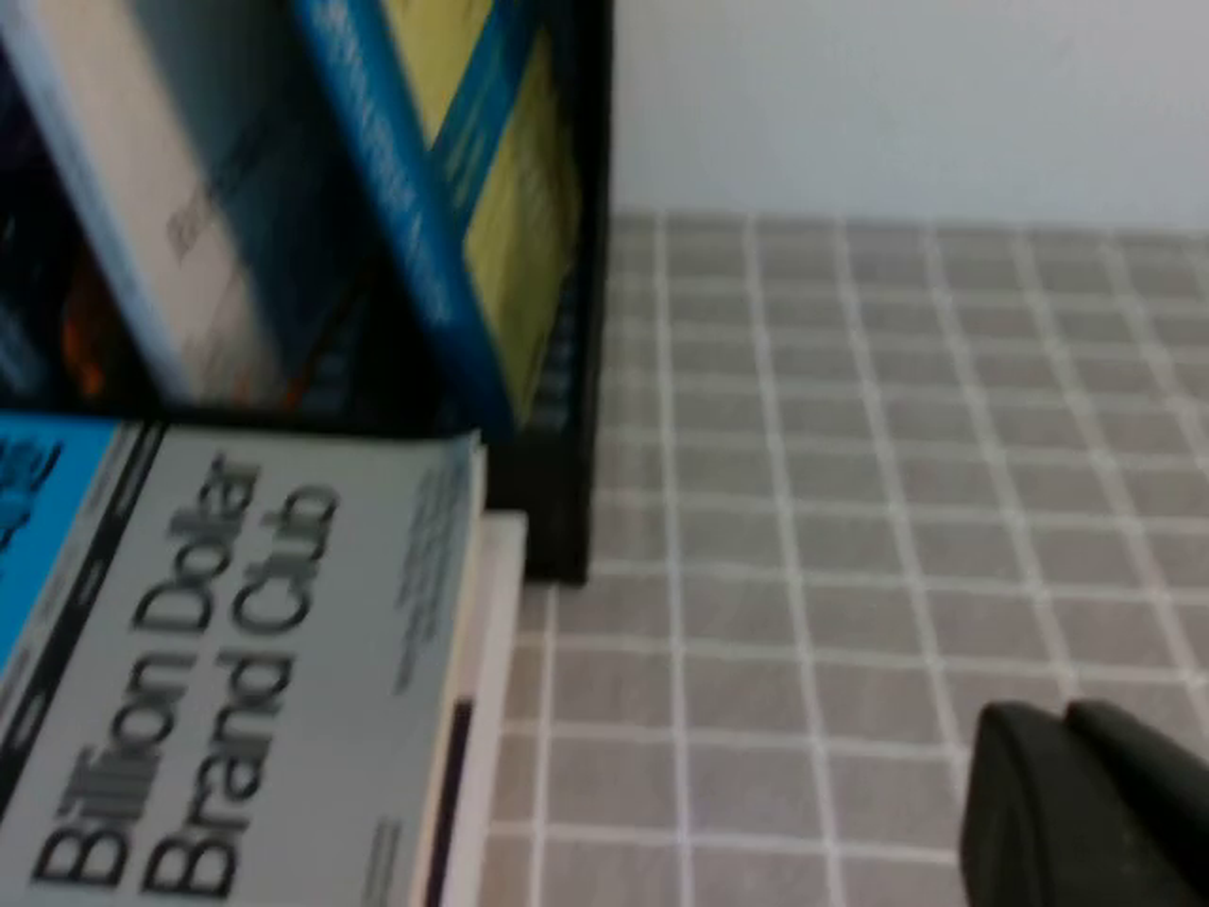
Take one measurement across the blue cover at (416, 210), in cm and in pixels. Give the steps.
True size ≈ 2.2 cm
Edges: (384, 224), (446, 199)
Size in the image = √((446 - 384)² + (224 - 199)²) = 67 px
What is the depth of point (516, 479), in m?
0.409
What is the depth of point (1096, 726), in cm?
10.7
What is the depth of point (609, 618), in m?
0.449
